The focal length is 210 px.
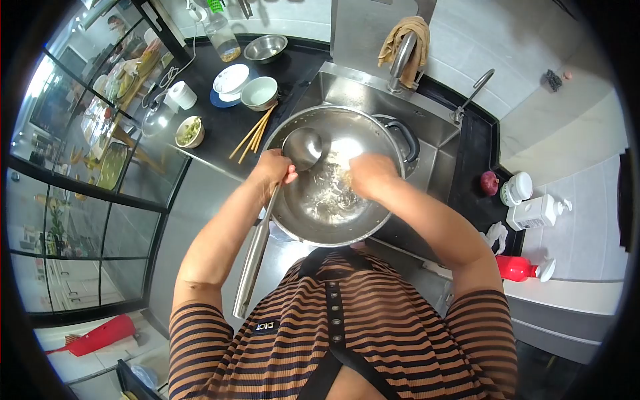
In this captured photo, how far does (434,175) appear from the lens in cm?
69.7

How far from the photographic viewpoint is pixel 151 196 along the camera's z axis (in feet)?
4.421

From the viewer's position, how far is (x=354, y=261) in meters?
0.367

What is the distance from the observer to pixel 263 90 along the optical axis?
1.868 ft

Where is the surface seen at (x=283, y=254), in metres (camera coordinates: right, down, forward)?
(-0.233, 0.333, 1.253)

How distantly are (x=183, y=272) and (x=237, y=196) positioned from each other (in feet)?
0.460

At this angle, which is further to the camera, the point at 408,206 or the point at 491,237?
the point at 491,237

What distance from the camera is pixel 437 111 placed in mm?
568

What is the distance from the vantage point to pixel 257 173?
0.991ft

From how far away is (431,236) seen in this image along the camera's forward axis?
261 millimetres

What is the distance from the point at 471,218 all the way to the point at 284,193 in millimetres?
559

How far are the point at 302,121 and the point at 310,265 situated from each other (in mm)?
290

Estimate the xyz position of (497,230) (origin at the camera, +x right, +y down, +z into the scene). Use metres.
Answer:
(0.572, 0.097, 0.475)

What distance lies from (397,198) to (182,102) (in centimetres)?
81.9

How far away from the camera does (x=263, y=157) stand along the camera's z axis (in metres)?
0.330

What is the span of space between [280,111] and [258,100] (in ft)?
0.287

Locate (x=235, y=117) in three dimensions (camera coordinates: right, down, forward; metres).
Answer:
(-0.282, -0.278, 0.605)

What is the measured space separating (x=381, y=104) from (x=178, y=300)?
34.26 inches

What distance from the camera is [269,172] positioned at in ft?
1.025
